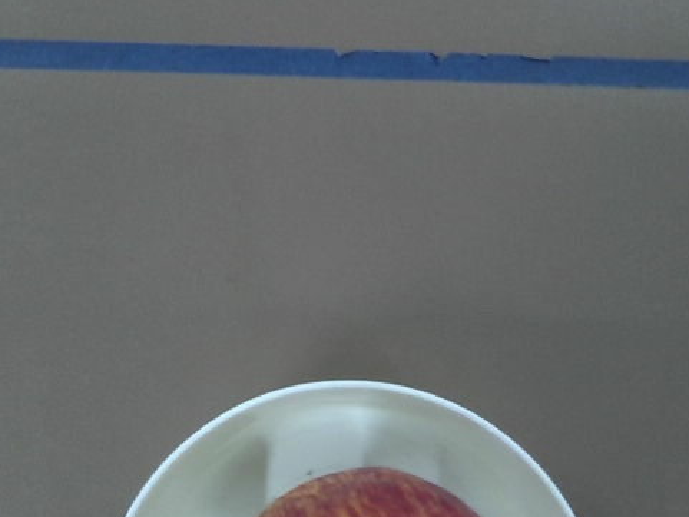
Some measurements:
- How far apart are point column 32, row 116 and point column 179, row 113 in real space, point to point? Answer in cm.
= 4.8
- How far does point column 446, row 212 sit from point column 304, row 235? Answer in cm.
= 4.5
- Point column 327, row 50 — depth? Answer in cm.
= 21.8
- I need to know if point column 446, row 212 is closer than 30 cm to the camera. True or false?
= True
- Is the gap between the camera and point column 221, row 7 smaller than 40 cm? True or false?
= True
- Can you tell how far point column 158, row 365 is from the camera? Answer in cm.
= 20.5
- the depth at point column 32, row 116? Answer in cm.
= 21.3
